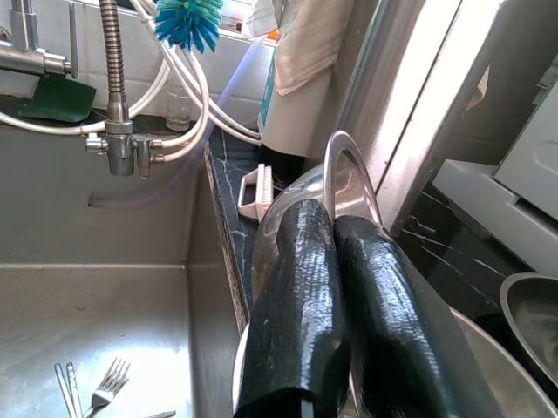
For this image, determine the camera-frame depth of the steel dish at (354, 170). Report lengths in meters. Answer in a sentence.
In camera coordinates, the steel dish at (354, 170) has a depth of 0.170 meters.

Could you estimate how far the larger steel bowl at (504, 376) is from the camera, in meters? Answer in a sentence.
The range from the camera to the larger steel bowl at (504, 376) is 0.215 meters.

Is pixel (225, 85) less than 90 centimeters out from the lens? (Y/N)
Y

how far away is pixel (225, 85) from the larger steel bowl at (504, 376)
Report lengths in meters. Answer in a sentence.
distance from the larger steel bowl at (504, 376) to pixel (225, 85) is roughly 0.433 meters

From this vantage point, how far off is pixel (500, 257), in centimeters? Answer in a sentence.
Measured from the camera, pixel (500, 257) is 39.9 centimeters away.

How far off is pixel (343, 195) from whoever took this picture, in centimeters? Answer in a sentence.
Measured from the camera, pixel (343, 195) is 16.7 centimeters away.

